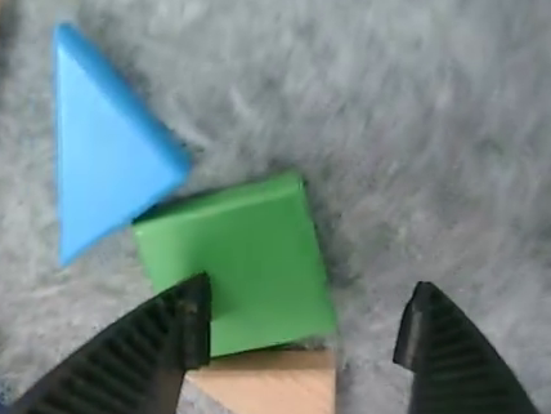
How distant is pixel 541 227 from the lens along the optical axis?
0.418ft

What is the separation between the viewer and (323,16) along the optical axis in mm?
107

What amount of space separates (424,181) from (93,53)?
6.9 centimetres

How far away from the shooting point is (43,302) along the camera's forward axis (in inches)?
5.05

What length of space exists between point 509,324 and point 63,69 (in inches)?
4.31

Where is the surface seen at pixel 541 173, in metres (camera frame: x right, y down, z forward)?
(0.053, -0.007, 0.122)

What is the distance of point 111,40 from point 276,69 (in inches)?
1.23

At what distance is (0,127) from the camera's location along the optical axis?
111 mm

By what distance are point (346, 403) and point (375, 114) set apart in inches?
2.84

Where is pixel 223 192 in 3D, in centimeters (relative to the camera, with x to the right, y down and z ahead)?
(-1.1, -0.3, 11.9)

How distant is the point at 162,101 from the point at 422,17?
1.99 inches

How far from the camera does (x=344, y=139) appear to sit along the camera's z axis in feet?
0.385

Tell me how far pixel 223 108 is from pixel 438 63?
0.041 metres

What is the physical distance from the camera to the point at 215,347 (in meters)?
0.127

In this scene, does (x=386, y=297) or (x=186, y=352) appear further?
(x=386, y=297)

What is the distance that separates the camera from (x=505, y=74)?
4.48 inches

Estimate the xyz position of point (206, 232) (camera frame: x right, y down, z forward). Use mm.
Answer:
(-14, 5, 116)

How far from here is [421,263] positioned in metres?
0.130

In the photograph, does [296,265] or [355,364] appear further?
[355,364]

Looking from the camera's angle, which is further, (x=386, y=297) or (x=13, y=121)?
(x=386, y=297)

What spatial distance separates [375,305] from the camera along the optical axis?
13.4 cm
